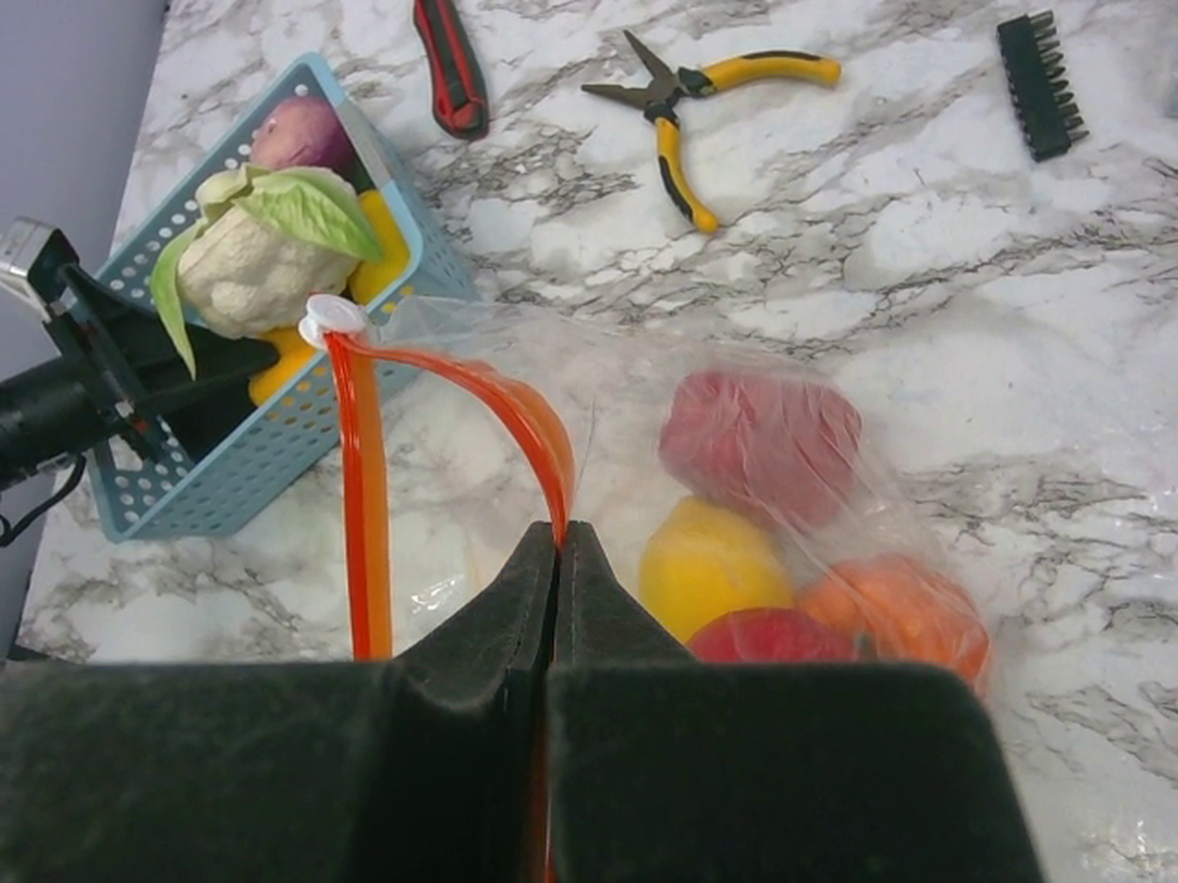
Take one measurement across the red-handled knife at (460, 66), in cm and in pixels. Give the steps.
Real size ~ 3.4 cm
Edge pixels: (432, 72), (477, 63)
Size in the image = sqrt((477 - 432)**2 + (72 - 63)**2) = 46 px
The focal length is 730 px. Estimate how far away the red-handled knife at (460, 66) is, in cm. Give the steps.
Distance = focal length * real size / size in the image = 730 * 3.4 / 46 = 54.0 cm
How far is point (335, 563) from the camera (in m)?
0.491
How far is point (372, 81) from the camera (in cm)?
56.7
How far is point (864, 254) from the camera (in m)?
0.376
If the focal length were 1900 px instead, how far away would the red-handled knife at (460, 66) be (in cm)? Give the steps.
Distance = focal length * real size / size in the image = 1900 * 3.4 / 46 = 140.4 cm
